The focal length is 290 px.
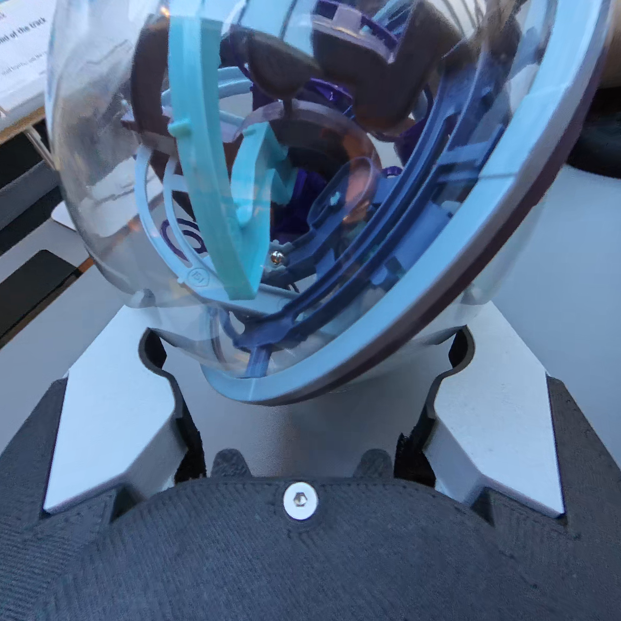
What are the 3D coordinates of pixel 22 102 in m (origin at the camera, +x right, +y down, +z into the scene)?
(-0.245, -0.178, 0.238)

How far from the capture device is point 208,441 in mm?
191

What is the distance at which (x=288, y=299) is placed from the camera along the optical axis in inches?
3.13

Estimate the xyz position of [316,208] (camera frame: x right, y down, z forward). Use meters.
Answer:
(0.002, -0.029, 0.080)

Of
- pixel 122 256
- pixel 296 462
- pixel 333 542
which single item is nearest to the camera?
pixel 333 542

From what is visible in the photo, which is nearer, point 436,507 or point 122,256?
point 436,507

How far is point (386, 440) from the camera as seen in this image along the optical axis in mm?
168

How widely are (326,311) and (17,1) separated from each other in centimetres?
40.4

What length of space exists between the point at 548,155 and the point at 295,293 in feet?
0.181

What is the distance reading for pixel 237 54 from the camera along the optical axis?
0.058 m

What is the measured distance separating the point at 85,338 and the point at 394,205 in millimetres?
308

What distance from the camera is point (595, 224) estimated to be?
20.8 cm

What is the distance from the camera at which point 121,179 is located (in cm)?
7.1

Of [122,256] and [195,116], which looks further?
[122,256]

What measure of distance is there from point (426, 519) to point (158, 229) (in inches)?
3.32

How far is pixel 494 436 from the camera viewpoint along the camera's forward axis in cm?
6.5

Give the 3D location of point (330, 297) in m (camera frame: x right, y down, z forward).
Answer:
(0.005, -0.003, 0.069)

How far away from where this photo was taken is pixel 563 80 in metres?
0.045

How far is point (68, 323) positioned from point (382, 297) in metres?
0.337

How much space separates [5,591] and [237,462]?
37 mm

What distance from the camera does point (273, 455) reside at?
0.178 m

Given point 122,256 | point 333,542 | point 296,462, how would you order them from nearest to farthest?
point 333,542
point 122,256
point 296,462

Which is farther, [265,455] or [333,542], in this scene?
[265,455]
